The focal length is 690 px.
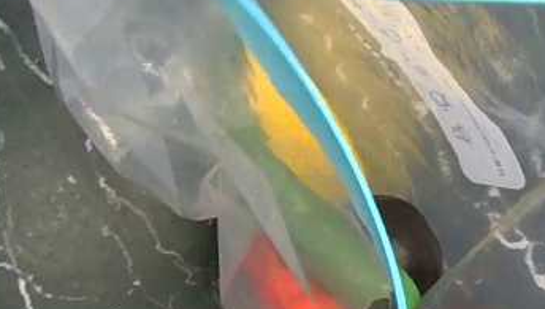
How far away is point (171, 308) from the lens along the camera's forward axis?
0.359 meters

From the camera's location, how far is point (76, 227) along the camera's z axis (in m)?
0.357

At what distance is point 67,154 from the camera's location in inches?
14.30

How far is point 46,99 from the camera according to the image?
366mm

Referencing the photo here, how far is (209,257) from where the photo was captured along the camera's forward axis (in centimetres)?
36.9

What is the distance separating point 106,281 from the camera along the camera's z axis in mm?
355

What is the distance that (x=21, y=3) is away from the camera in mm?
375

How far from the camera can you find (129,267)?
14.12 inches

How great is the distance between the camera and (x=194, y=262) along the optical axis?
0.366m
